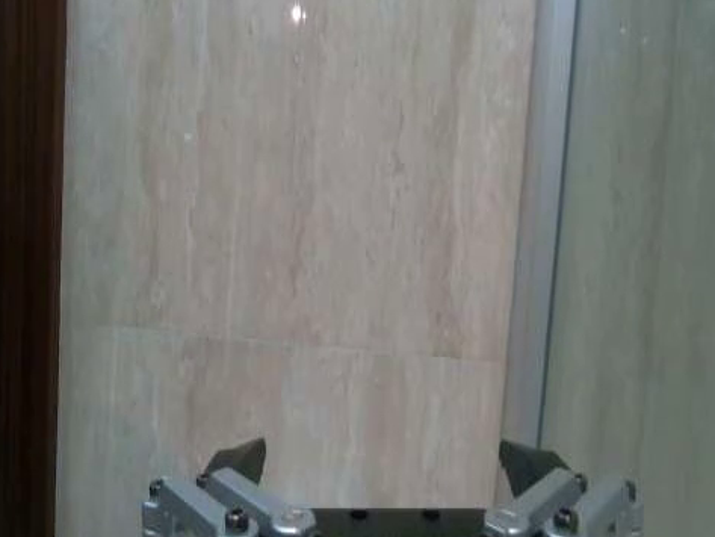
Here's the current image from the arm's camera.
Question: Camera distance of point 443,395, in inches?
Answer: It's roughly 21.0 in from the lens.

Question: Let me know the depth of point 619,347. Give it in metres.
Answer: I'd say 0.480 m.

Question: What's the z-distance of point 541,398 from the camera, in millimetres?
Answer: I'd estimate 536 mm.

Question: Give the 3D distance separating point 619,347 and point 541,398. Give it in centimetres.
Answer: Estimated: 9.2 cm.

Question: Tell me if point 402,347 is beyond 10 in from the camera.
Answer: yes

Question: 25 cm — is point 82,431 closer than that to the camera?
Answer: no

